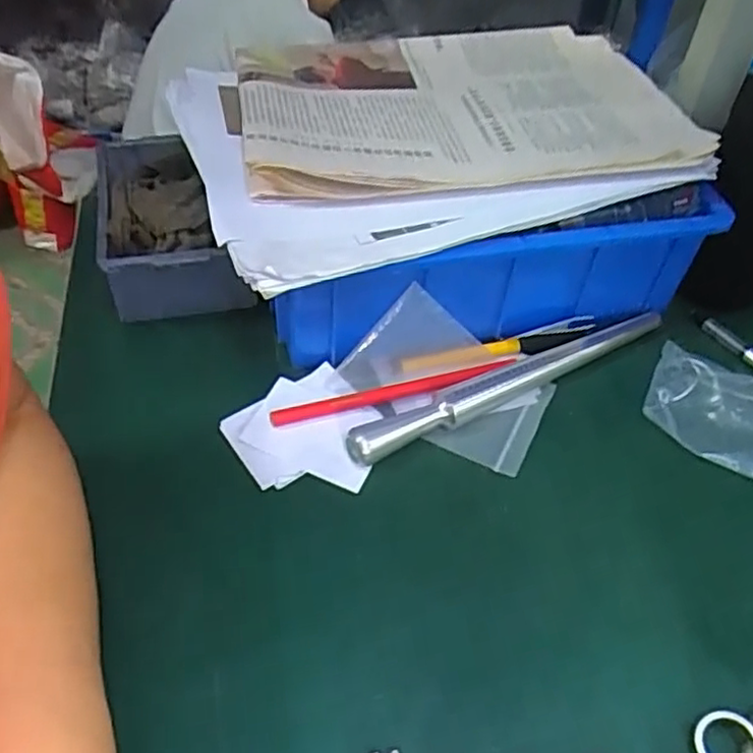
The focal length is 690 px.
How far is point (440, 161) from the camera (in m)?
0.435
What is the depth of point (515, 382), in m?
0.411
